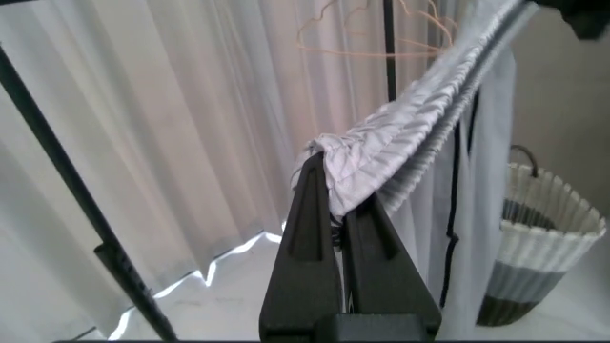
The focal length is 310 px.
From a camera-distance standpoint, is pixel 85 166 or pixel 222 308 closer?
pixel 85 166

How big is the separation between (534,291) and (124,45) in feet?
4.813

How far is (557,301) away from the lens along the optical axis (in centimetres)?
104.8

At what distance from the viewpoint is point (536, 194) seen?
0.977 m

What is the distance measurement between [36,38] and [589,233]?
156.8 cm

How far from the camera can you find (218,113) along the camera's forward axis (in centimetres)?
126.9

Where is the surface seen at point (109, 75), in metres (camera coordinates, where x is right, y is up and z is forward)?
(-0.642, 0.320, 1.009)

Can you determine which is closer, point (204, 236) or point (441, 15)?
point (204, 236)

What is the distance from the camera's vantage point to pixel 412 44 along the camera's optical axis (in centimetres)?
171.0

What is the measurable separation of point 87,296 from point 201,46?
1.038 m

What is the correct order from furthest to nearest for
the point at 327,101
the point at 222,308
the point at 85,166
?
1. the point at 327,101
2. the point at 222,308
3. the point at 85,166

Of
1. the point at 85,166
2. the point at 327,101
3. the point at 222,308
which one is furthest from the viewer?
the point at 327,101

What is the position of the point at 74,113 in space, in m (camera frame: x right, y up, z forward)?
(-0.747, 0.192, 0.996)

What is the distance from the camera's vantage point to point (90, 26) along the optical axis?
3.061ft

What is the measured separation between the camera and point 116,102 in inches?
41.01

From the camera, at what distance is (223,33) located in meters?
1.152

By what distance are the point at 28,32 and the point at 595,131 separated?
6.653 ft

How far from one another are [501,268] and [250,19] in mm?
1197

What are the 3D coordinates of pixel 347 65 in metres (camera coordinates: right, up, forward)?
(0.212, 0.527, 1.518)

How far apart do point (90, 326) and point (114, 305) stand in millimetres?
115

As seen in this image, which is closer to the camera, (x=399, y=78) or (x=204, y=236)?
(x=204, y=236)

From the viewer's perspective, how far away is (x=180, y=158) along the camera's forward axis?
1.245 metres

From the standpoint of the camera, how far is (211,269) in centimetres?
144.0
